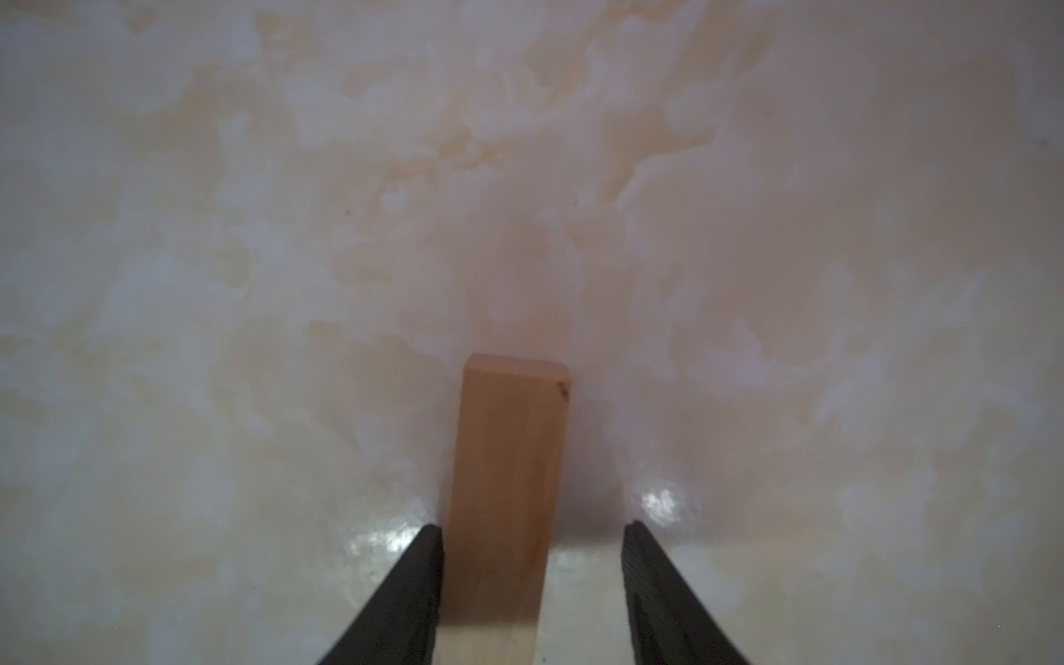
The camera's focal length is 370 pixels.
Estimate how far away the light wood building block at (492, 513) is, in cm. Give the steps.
Real span ≈ 2.4 cm
Opposite edges: (449, 508), (553, 521)
Span in pixels = √((553 − 449)² + (521 − 508)²) = 105 px
Distance from the camera = focal length × real span / span in pixels = 370 × 2.4 / 105 = 8.5 cm
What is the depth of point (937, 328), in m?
0.095
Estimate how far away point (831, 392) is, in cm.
9.7
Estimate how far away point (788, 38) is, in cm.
8.4
